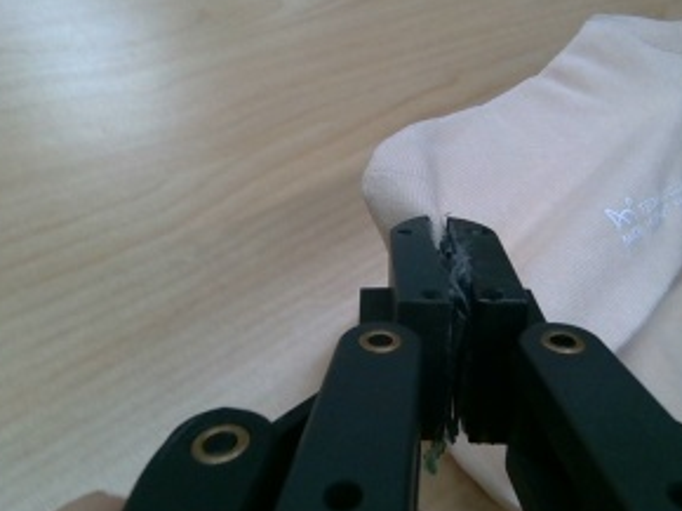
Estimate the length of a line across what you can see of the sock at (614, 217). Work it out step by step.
Actual span ≈ 8.0 cm
Opposite edges: (533, 78), (660, 295)
Span in pixels = √((660 − 533)² + (295 − 78)²) = 251 px
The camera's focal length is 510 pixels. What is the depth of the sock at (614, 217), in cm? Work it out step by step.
Depth = focal length × actual span ÷ span in pixels = 510 × 8.0 ÷ 251 = 16.3 cm
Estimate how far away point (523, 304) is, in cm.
8.0
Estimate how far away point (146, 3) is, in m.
0.245
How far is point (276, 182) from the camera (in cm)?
19.7
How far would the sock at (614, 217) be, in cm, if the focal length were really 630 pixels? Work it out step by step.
Depth = focal length × actual span ÷ span in pixels = 630 × 8.0 ÷ 251 = 20.1 cm
